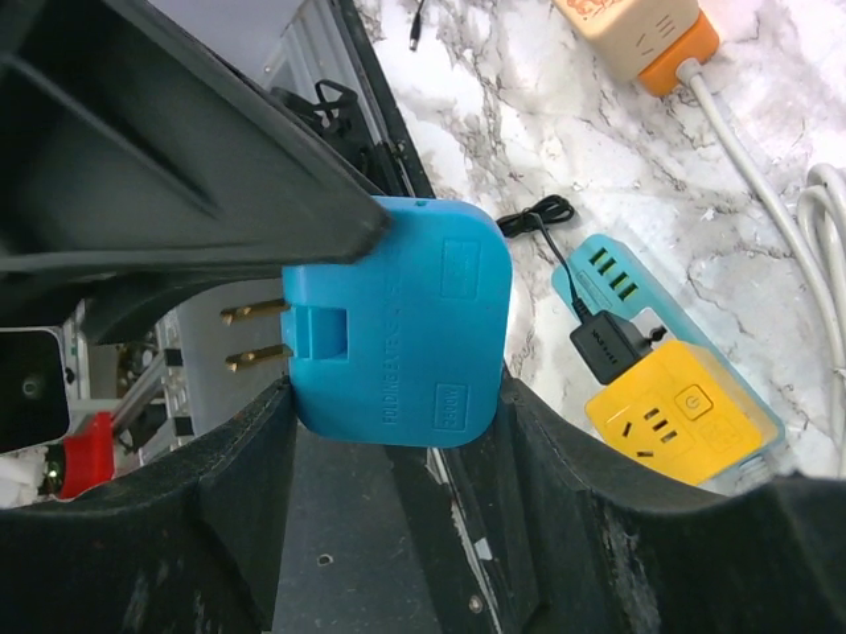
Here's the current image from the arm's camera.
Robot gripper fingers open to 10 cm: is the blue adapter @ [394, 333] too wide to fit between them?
no

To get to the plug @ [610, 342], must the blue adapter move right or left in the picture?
right

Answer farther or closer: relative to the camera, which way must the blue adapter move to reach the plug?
farther

